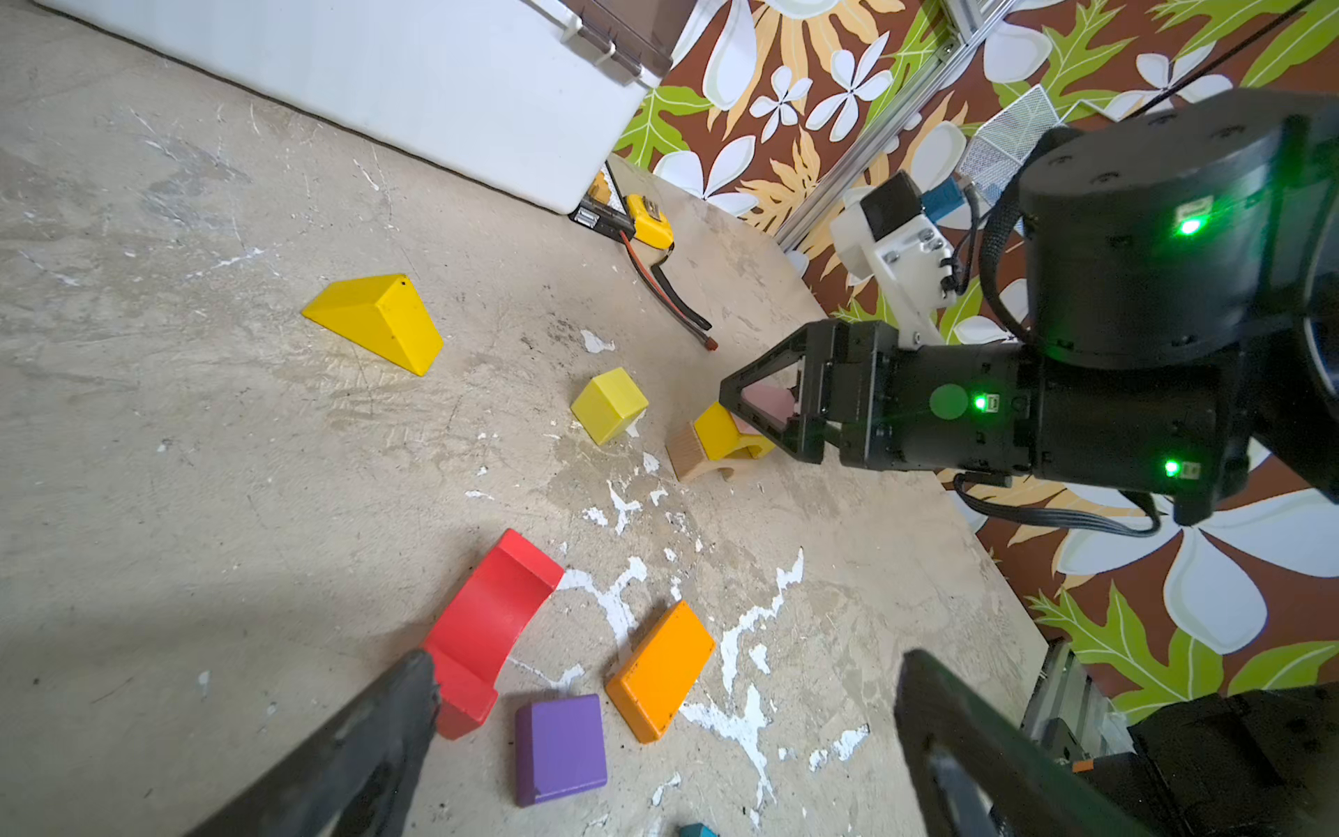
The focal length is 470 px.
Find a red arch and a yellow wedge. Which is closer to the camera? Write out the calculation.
Red arch: pixel (485, 623), depth ≈ 18.6 cm
Yellow wedge: pixel (377, 323), depth ≈ 22.2 cm
Comparison: 18.6 < 22.2
Closer to the camera: red arch
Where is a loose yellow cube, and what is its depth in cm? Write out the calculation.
Pixel: (609, 405)
Endpoints: (582, 425), (634, 383)
Size in the image = √((634 - 582)² + (425 - 383)²) = 67 px
Real size ≈ 4.1 cm
Distance = focal length × real size / size in the image = 470 × 4.1 / 67 = 28.8 cm
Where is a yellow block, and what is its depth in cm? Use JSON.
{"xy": [717, 433], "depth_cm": 30.2}
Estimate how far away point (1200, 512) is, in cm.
16.8
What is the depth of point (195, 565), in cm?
15.2
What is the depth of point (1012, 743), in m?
0.069
